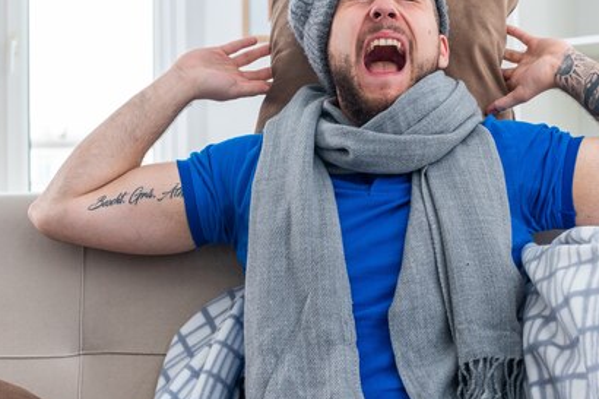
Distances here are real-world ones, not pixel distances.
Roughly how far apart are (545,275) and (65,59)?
2.67 m

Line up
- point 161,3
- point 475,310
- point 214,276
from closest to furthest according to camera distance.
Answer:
1. point 475,310
2. point 214,276
3. point 161,3

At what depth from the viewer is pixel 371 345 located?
1654 millimetres

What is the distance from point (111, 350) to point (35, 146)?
2.11 meters

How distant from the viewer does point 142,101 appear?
1982mm

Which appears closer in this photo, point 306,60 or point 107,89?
point 306,60

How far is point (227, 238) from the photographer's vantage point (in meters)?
1.86

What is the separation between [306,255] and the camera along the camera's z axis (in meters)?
1.67

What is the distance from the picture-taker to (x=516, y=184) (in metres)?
1.76

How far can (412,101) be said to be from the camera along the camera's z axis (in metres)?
1.82

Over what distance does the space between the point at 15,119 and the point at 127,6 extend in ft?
1.79

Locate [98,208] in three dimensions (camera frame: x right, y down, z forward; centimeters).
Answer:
(-33, 1, 183)

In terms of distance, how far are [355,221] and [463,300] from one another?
0.78 ft

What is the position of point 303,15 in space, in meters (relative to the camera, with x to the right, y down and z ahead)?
(0.01, -0.33, 2.01)

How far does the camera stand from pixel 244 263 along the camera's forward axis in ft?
5.98

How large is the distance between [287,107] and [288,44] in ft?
0.71

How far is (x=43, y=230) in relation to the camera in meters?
1.87

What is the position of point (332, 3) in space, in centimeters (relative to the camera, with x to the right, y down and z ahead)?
(6, -35, 196)

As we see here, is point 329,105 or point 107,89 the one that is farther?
point 107,89

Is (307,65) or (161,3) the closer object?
(307,65)

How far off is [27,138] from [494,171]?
244 centimetres

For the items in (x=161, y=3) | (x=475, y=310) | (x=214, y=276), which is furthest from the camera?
(x=161, y=3)

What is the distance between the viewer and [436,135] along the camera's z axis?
1.77 meters
